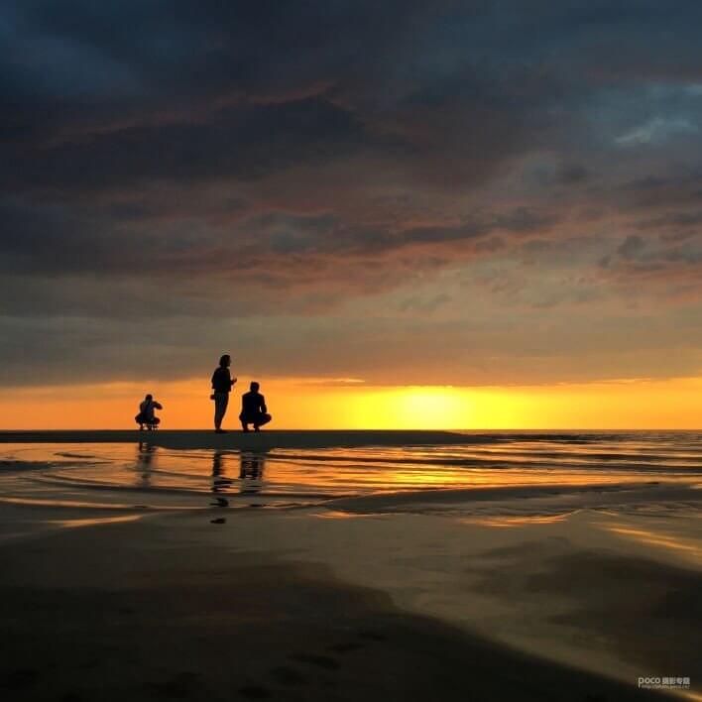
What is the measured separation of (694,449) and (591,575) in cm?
1943

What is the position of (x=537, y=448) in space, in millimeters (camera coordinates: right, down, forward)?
(5310, 2775, 19891)

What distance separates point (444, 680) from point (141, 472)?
25.2 ft

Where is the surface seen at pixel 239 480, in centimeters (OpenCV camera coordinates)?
(-129, 149, 808)

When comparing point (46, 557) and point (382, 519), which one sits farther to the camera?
point (382, 519)

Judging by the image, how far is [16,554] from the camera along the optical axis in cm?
350

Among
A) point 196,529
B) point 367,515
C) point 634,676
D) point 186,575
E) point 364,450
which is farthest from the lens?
point 364,450

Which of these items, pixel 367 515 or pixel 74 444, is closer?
pixel 367 515

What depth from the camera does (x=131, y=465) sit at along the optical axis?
33.8ft

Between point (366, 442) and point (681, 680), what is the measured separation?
21.0 m

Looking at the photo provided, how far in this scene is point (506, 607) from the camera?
8.74 feet

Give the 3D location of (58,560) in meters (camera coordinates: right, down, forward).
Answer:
(-1.41, 1.01, 3.38)

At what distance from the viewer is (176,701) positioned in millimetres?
1714

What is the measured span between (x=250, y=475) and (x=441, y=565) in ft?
18.9

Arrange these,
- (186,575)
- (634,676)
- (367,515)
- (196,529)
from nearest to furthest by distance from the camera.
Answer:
(634,676) < (186,575) < (196,529) < (367,515)

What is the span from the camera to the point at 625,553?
3.63 meters

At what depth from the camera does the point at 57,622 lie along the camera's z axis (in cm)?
235

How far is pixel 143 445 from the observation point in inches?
703

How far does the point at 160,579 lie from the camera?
2992mm

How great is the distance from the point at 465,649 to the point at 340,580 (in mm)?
974

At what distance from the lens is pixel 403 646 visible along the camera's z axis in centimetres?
217

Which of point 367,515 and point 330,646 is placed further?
point 367,515

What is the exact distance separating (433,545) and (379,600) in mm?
1226
